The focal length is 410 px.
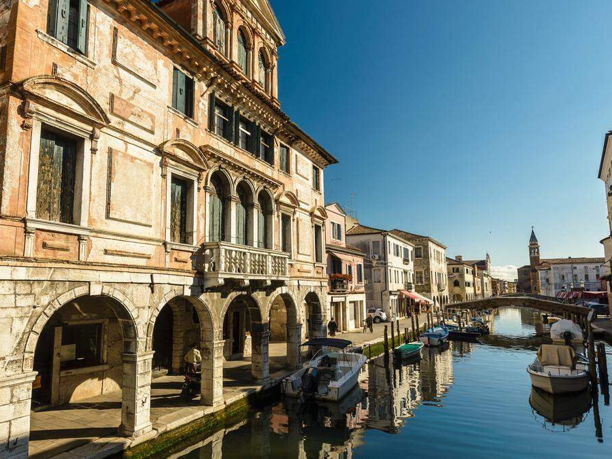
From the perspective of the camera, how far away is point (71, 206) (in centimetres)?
940

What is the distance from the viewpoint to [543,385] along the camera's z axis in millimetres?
19817

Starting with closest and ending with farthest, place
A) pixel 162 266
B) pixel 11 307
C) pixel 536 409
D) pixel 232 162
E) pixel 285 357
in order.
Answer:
pixel 11 307 < pixel 162 266 < pixel 232 162 < pixel 536 409 < pixel 285 357

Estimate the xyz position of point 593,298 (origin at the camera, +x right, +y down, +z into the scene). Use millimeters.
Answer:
(43488, 10479, 66058)

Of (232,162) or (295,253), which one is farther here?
(295,253)

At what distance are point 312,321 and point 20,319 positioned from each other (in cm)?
1557

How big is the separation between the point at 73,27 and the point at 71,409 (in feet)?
36.1

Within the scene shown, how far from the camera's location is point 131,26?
11.4 meters

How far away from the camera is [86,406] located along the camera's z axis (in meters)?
12.3

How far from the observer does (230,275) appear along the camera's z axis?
13.4 meters

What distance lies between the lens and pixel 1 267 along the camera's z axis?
7522 mm

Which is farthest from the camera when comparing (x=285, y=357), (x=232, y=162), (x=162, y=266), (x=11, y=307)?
(x=285, y=357)

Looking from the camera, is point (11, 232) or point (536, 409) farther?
point (536, 409)

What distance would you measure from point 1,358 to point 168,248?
532 centimetres

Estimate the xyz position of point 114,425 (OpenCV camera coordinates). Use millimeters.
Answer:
(-5318, 5433, 10784)

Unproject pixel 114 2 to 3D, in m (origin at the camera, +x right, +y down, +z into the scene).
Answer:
(-5.23, -6.19, 10.61)

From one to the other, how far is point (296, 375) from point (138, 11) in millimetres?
14425

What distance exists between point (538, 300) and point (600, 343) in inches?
1122

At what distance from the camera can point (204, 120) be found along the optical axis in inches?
562

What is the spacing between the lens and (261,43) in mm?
18808

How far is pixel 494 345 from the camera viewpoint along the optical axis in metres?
37.4

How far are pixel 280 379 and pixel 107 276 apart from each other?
32.1 feet

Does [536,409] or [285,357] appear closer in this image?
[536,409]
